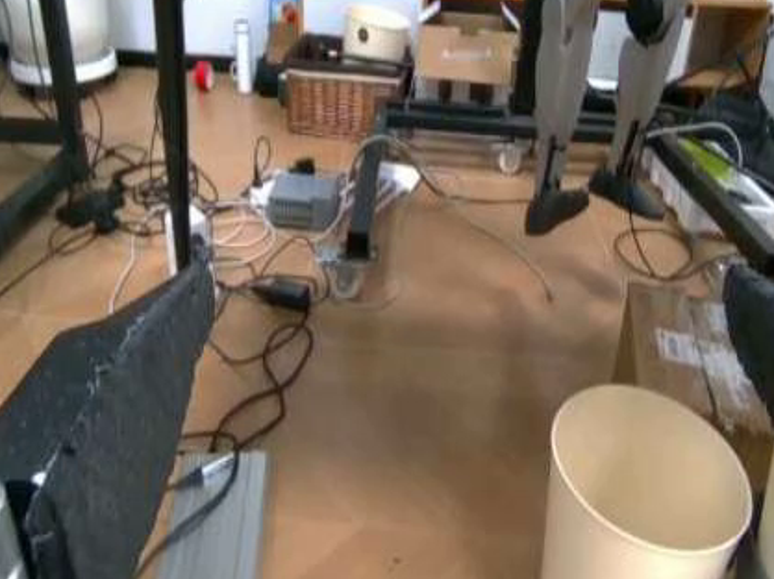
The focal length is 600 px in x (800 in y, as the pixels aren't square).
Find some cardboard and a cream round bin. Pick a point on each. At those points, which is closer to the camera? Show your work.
Cardboard: at (676, 352), depth ≈ 95.5 cm
Cream round bin: at (647, 494), depth ≈ 80.6 cm
Comparison: 80.6 < 95.5
Closer: cream round bin
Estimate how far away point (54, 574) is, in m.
0.07
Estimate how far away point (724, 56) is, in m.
2.40
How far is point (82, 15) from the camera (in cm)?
231.7
